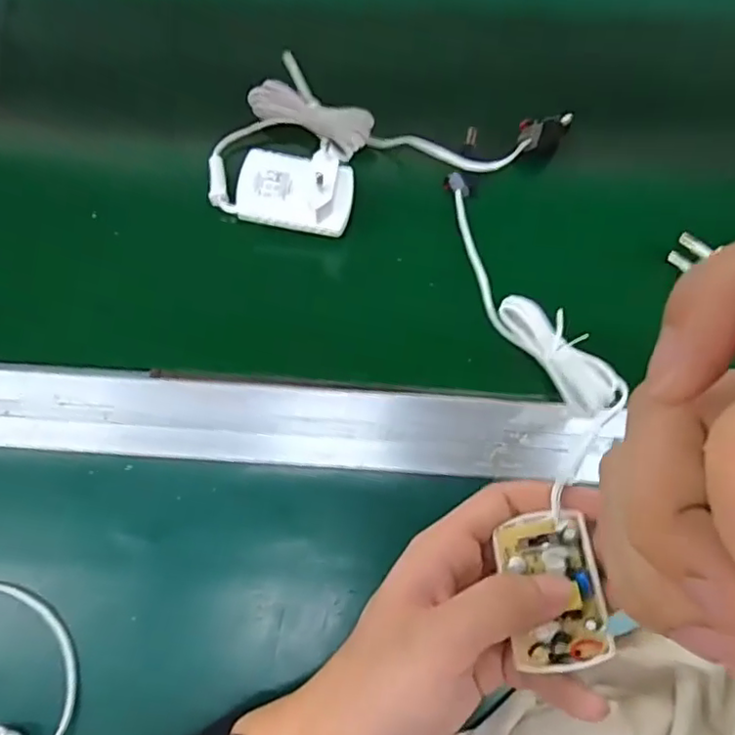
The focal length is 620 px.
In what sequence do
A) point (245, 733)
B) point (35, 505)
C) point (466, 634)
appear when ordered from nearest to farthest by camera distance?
point (466, 634)
point (245, 733)
point (35, 505)

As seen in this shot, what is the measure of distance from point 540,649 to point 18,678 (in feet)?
0.783

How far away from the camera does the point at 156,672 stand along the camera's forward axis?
0.972 feet

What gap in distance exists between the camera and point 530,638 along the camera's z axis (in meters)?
0.236

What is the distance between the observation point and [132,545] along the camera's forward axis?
1.003ft

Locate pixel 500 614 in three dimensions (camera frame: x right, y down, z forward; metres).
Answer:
(0.047, 0.087, 0.212)

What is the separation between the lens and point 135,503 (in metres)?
0.309

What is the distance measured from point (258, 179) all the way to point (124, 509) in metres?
0.186

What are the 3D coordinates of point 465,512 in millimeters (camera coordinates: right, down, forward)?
(42, 61, 257)

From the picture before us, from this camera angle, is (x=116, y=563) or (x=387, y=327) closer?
(x=116, y=563)

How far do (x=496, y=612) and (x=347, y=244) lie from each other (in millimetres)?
246

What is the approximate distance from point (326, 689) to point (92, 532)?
0.147m

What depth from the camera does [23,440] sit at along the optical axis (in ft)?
1.057

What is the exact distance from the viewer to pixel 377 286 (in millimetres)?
398

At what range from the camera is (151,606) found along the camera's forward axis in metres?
0.303

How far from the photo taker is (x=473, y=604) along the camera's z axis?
0.695ft

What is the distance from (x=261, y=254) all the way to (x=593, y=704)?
0.955ft

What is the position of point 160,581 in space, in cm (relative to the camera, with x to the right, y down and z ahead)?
(-10.1, 10.5, 30.5)

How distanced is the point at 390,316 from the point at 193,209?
0.134m

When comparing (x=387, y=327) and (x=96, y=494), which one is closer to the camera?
(x=96, y=494)

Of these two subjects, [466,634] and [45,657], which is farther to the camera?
[45,657]

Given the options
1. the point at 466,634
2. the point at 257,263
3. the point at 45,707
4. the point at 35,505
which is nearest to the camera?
the point at 466,634

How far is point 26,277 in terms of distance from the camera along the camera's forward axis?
352mm
